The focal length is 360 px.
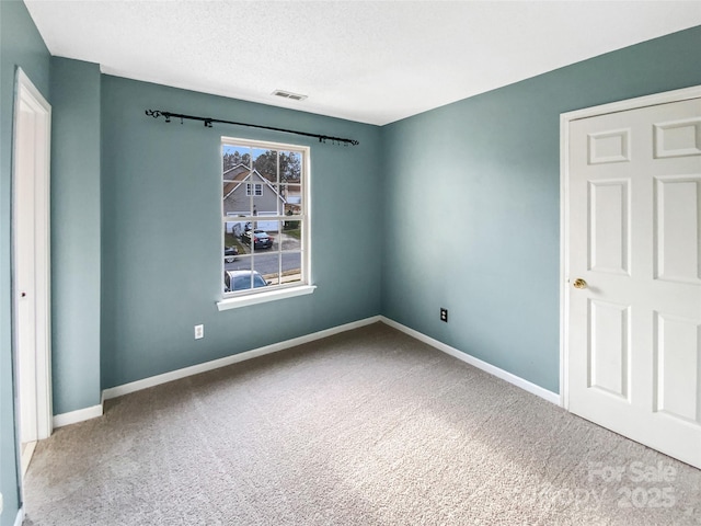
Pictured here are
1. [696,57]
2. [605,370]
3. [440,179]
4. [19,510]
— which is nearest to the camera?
[19,510]

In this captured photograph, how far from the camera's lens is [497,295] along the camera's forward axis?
3070 mm

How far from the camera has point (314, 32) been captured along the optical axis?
2006 millimetres

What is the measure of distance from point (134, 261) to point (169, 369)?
0.94m

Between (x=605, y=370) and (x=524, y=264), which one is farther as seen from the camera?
(x=524, y=264)

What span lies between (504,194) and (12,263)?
3.12 metres

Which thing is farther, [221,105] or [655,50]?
[221,105]

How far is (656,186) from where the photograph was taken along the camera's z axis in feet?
6.85

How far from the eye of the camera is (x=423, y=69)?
2523 millimetres

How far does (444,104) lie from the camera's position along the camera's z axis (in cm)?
338

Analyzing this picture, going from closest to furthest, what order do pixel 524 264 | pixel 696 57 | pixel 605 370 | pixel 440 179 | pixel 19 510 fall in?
pixel 19 510 < pixel 696 57 < pixel 605 370 < pixel 524 264 < pixel 440 179

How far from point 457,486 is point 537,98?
8.64 feet

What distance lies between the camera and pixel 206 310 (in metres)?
3.16

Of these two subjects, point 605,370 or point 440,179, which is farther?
point 440,179

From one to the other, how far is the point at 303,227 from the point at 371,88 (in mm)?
1509

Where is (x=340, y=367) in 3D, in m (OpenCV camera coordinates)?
(-0.09, 0.95, 3.26)

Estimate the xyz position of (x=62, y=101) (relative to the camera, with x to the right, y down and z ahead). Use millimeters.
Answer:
(-1833, -1030, 2295)

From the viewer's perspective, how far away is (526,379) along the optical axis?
9.41 ft

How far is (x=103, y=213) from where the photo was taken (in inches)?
104

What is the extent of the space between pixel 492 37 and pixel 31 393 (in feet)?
11.4

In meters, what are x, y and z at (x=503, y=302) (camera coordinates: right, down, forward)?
(1.29, 0.34, 3.03)

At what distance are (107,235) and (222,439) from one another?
1701 mm

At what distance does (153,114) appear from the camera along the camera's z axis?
2779 millimetres
